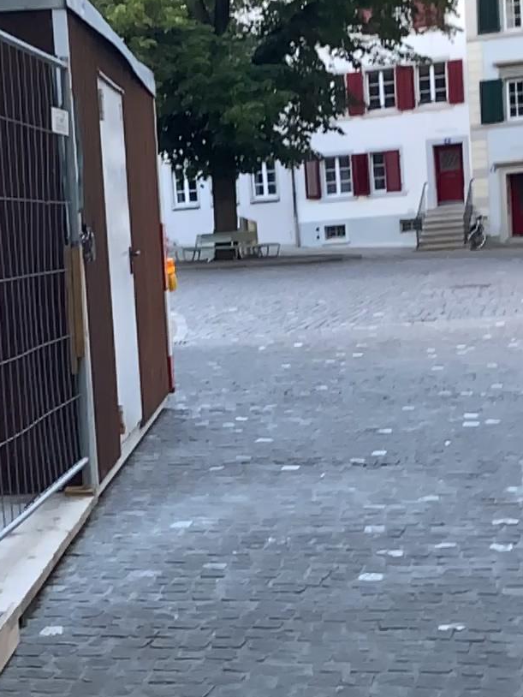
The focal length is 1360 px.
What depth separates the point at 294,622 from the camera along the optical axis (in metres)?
4.30

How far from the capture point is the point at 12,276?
4806 mm

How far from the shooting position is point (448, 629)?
4.18m

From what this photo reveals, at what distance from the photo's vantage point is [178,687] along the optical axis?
3829mm

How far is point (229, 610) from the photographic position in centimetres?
446
